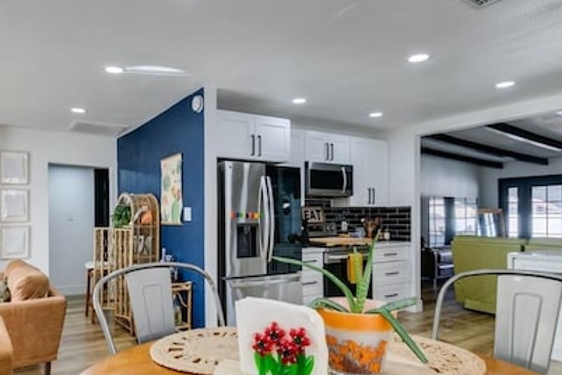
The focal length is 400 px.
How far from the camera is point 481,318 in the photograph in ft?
16.7

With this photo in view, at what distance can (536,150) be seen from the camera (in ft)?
28.5

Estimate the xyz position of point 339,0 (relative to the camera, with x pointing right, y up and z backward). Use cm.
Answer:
(29, 100, -231)

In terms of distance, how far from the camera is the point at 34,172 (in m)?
5.05

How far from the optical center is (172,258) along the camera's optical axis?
4147mm

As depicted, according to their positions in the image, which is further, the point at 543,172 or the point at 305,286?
the point at 543,172

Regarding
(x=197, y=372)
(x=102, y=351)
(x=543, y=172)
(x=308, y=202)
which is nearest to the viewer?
(x=197, y=372)

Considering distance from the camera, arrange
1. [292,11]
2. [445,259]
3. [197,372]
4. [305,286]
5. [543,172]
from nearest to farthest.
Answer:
[197,372] → [292,11] → [305,286] → [445,259] → [543,172]

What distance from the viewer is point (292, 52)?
2.97 m

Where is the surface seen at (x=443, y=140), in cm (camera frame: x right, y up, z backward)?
(263, 75, -721)

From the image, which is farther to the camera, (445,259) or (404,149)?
(445,259)

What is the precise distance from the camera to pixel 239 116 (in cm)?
387

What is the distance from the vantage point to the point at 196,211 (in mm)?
3693

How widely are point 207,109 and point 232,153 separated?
47 cm

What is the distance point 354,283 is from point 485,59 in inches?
95.7

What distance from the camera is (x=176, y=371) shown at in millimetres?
1169

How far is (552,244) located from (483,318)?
3.69ft

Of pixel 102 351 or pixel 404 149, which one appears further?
pixel 404 149

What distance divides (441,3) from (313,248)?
9.17 ft

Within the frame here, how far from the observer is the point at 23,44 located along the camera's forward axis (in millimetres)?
2554

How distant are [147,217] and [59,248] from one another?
264 centimetres

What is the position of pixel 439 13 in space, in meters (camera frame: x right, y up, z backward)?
(0.88, 0.98, -2.52)

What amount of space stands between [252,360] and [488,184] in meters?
10.8
